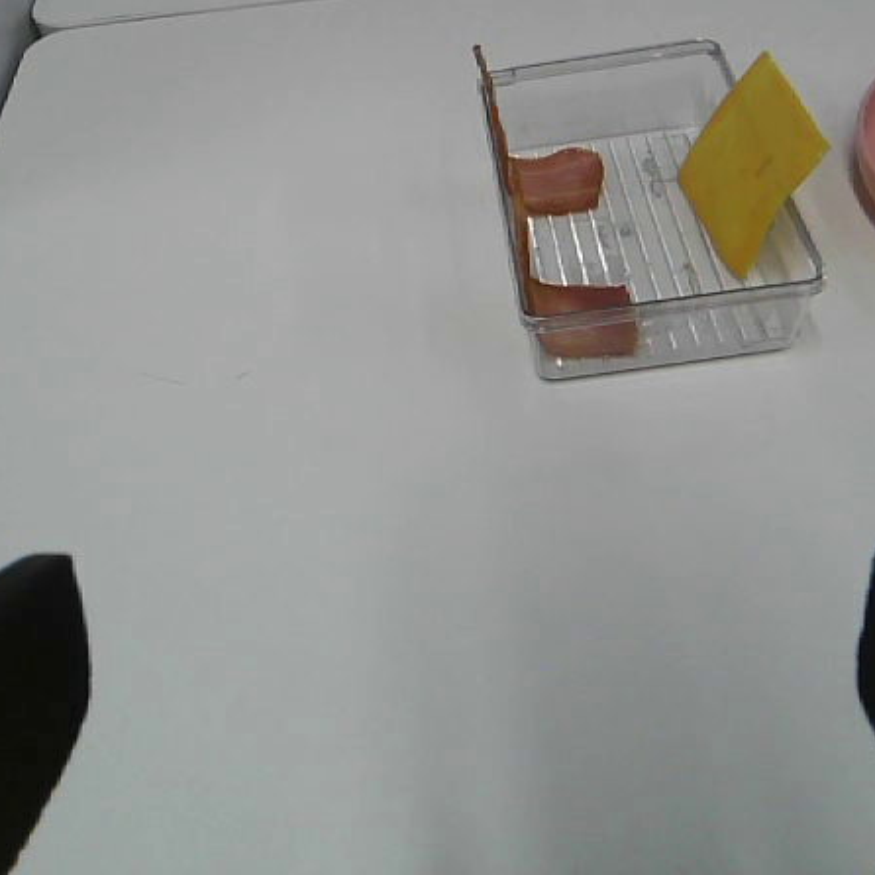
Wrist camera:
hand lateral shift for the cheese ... 14.1 centimetres to the right.
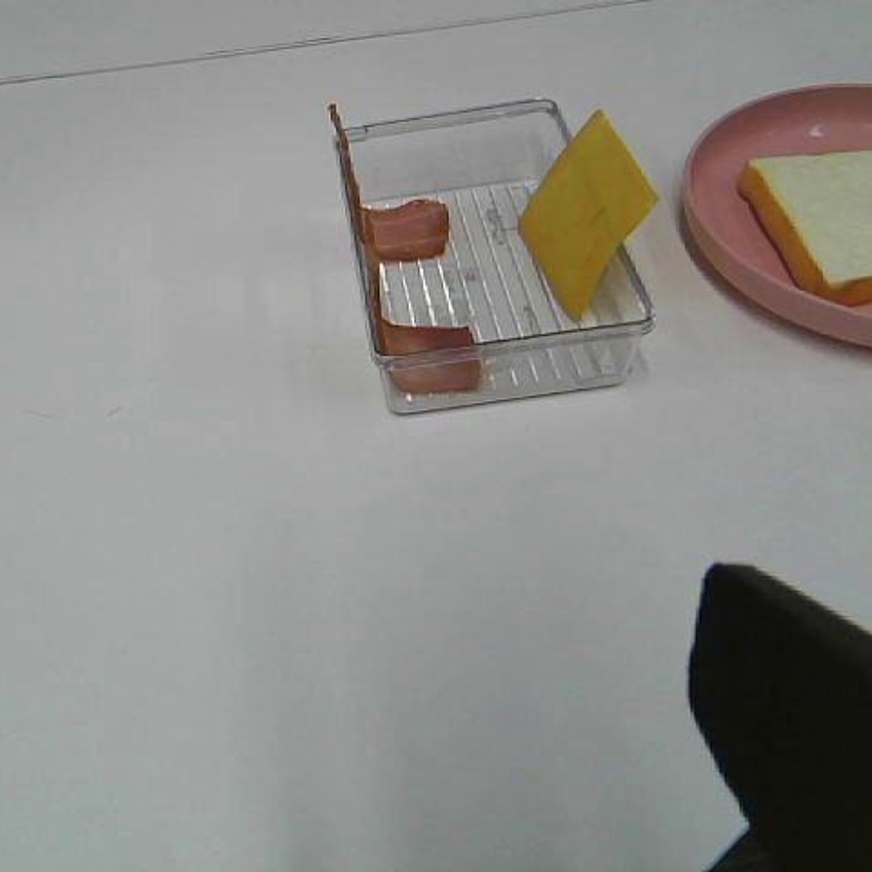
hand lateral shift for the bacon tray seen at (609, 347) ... 13.8 centimetres to the right.
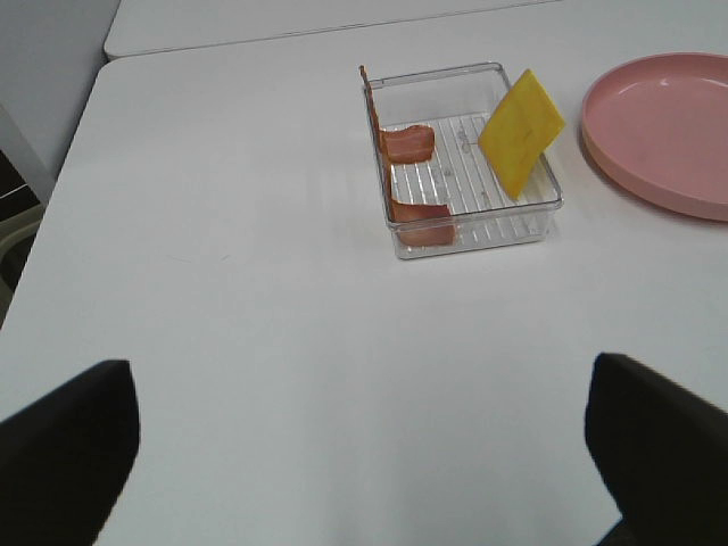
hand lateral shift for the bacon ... 5.2 centimetres to the right.
